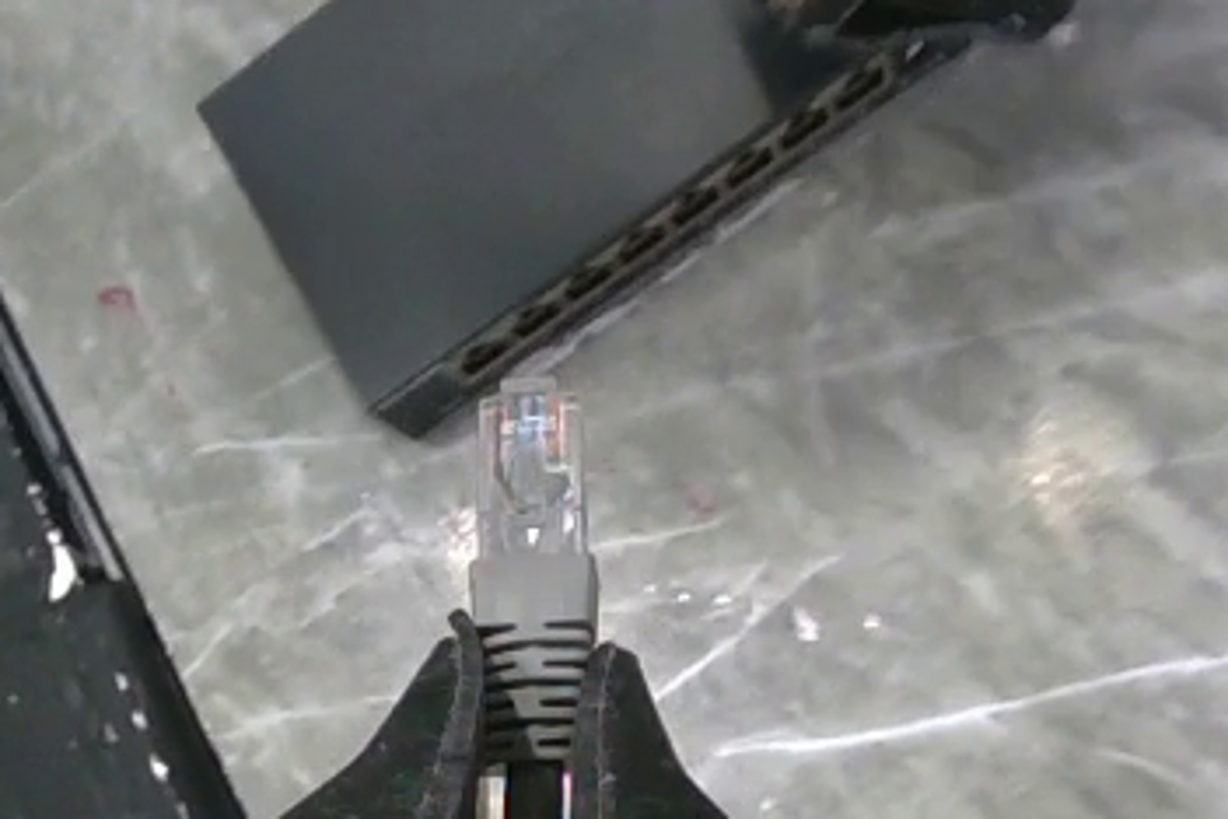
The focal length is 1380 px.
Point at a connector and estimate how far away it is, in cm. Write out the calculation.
Position in the image: (533, 582)
Opposite edges: (470, 572), (593, 572)
Apparent size = 593 − 470 = 123 px
Actual size ≈ 1.3 cm
Distance = focal length × actual size ÷ apparent size = 1380 × 1.3 ÷ 123 = 14.6 cm
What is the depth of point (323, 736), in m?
0.32
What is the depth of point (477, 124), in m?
0.32
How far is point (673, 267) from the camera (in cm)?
32.0
